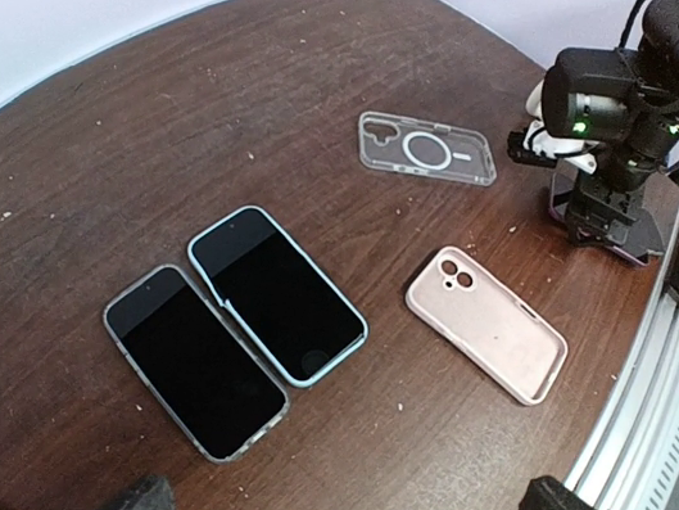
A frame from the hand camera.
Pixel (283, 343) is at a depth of 0.312 m.
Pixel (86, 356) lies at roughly 0.287 m from the camera.
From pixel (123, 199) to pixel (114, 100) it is 0.149 m.
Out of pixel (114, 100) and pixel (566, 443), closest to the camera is pixel (566, 443).
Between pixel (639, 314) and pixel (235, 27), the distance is 0.618 m.
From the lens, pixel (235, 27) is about 0.525 m away.
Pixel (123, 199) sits 0.361 m from the camera.
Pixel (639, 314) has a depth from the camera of 0.402 m.
